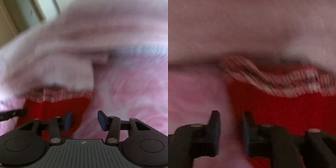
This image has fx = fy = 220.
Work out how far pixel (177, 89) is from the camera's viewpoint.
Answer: 17.5 centimeters.
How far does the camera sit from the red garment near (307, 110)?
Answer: 20.3 centimeters.
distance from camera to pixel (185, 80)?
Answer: 18.3 centimeters.
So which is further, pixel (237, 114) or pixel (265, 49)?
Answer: Pixel (265, 49).
